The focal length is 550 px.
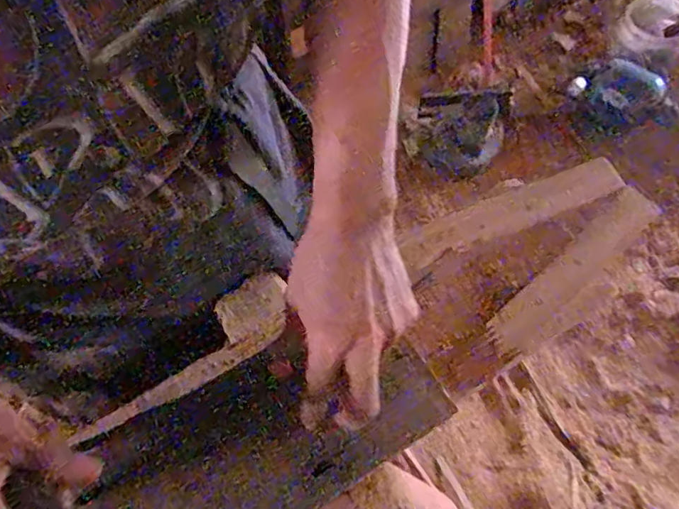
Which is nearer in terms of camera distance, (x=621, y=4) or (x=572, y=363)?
(x=572, y=363)

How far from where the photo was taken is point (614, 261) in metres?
1.399

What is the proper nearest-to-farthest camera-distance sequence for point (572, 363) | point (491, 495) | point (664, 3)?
point (491, 495) < point (572, 363) < point (664, 3)

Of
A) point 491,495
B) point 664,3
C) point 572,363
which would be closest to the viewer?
point 491,495

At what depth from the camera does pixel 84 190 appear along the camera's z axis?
31.9 centimetres

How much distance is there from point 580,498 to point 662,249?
0.650 m

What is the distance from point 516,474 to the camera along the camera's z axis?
1.179m

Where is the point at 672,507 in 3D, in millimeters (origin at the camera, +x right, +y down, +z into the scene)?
(648, 495, 1158)

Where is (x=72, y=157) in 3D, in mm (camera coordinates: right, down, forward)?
(-150, -55, 299)

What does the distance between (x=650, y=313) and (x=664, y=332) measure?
5.0cm

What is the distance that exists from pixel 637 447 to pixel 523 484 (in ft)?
0.863

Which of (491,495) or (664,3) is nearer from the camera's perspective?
(491,495)

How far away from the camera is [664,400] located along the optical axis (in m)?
1.274

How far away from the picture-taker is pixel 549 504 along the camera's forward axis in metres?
1.148

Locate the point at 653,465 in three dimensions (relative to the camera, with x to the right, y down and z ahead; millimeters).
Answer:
(639, 430, 1203)

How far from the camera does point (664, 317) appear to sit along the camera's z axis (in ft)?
4.442

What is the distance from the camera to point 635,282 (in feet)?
4.530

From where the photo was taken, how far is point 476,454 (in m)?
1.200

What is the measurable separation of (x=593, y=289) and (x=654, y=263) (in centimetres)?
17.9

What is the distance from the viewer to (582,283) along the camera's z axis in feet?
4.479

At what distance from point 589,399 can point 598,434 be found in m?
0.073

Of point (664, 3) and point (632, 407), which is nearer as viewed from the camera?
point (632, 407)

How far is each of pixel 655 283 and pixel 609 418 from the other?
0.360 metres
